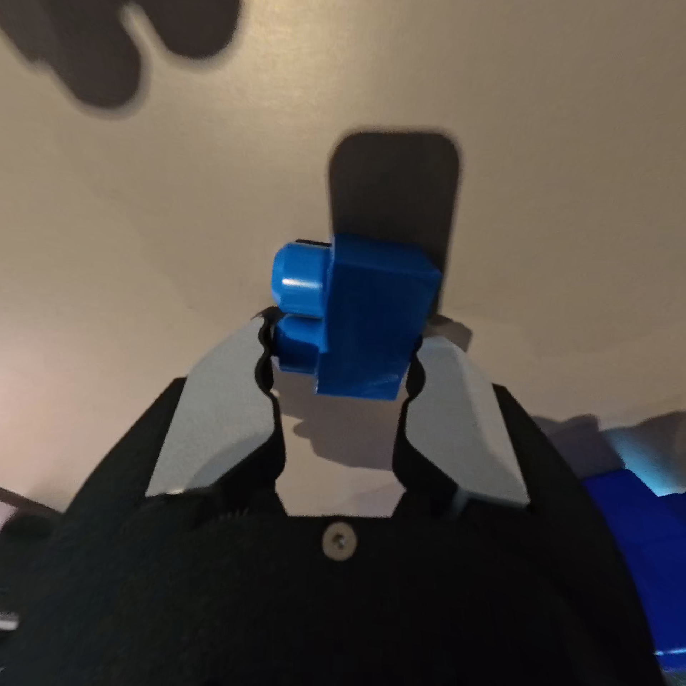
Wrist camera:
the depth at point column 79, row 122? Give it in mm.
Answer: 94
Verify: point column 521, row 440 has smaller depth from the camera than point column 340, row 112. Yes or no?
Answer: Yes
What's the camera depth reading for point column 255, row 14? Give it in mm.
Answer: 81
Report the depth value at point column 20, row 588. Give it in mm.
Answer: 261
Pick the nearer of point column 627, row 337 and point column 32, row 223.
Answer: point column 32, row 223
